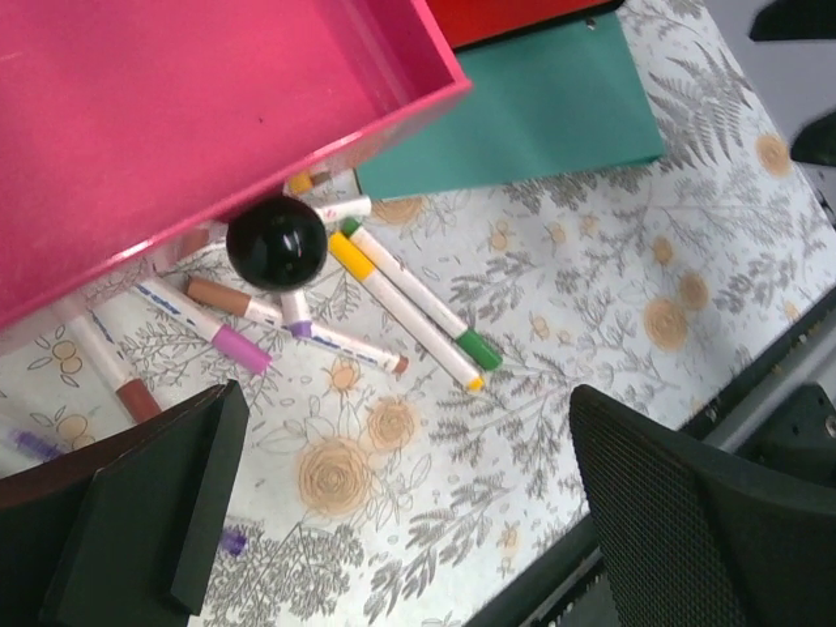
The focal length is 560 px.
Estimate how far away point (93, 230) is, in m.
0.169
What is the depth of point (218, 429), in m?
0.128
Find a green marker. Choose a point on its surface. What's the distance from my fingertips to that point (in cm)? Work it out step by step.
Where the fingertips would meet: at (403, 390), depth ≈ 14.9 cm
Green marker: at (444, 319), depth ≈ 33.0 cm
Forward = object depth - fingertip depth = 33.0 - 14.9 = 18.1 cm
Right of the fingertips ≈ 2.2 cm
Down from the fingertips ≈ -1.9 cm
Distance = √(forward² + right² + down²) = √(18.1² + 2.2² + (-1.9)²) = 18.3 cm
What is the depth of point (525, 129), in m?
0.384
